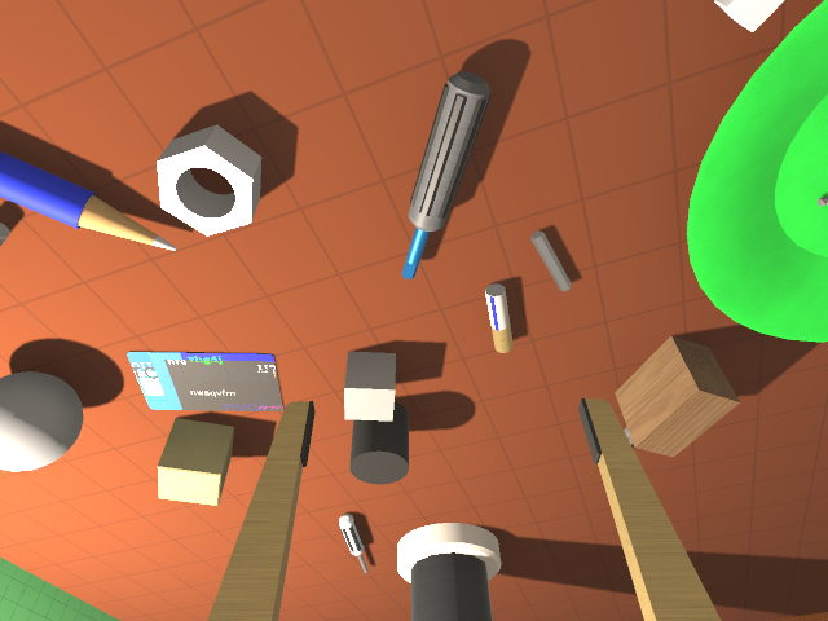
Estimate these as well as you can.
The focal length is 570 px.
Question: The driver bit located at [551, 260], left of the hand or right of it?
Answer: Right

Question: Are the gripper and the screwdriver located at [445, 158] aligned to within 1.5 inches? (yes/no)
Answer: Yes

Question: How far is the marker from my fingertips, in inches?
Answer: Approximately 7.9 inches

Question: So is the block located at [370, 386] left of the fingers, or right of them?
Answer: Left

